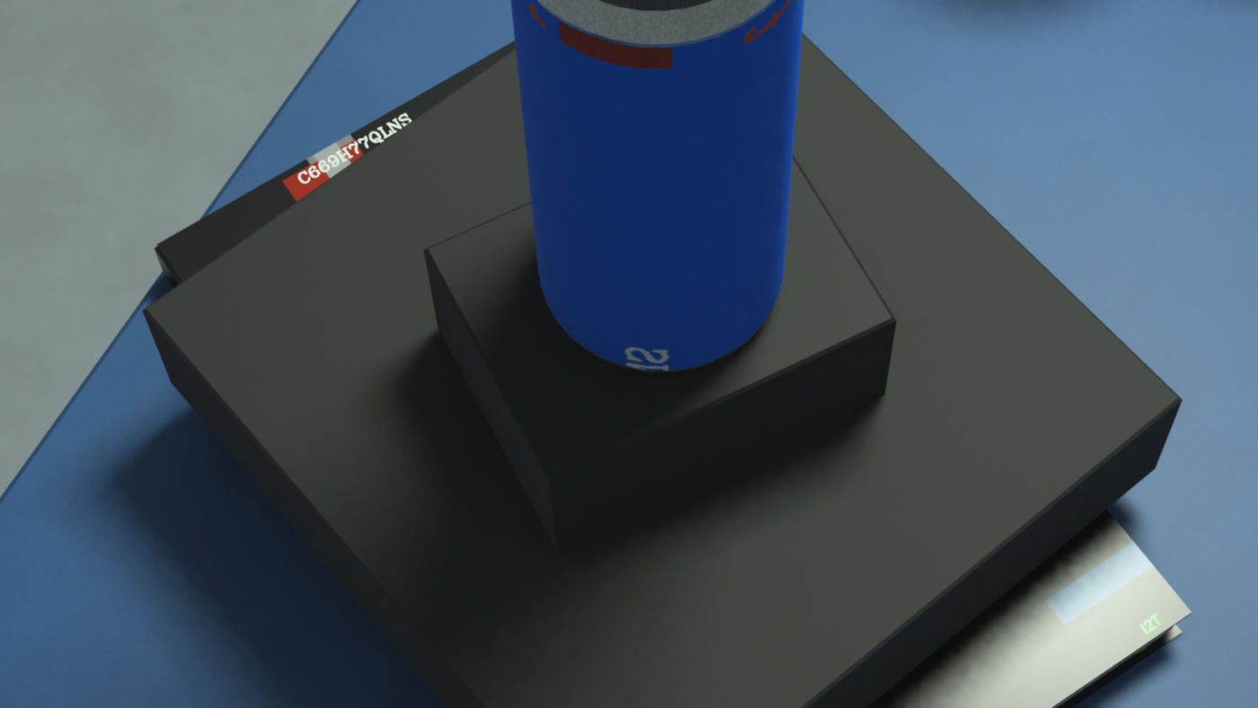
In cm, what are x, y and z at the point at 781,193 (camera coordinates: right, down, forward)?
(3.0, -3.2, 52.1)

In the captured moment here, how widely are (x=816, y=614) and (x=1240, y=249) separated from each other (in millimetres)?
175

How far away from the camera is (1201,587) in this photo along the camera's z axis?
639mm

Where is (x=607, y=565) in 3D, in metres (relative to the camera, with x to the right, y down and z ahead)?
(-0.005, 0.047, 0.585)

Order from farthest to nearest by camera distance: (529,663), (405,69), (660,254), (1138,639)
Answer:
(405,69) > (1138,639) > (529,663) > (660,254)

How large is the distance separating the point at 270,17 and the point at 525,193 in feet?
3.111

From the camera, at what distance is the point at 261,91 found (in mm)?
1522

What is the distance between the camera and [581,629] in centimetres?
57.9

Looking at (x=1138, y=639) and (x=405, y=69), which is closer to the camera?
(x=1138, y=639)

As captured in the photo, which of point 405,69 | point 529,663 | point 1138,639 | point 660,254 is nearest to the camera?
point 660,254

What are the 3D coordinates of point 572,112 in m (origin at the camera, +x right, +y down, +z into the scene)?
(-0.010, -0.043, 0.475)

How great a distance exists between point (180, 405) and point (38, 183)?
867 millimetres

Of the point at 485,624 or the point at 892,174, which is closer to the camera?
the point at 485,624

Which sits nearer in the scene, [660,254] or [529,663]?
[660,254]

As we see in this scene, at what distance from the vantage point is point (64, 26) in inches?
60.79

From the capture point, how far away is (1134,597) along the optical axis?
62.3cm

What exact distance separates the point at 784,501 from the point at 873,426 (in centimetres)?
2.8

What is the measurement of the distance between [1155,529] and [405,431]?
7.35 inches

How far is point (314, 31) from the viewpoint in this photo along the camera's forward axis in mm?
1539

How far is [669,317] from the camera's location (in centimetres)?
53.6

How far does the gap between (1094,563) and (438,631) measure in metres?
0.160

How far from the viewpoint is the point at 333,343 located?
0.611 m

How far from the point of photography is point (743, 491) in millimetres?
593
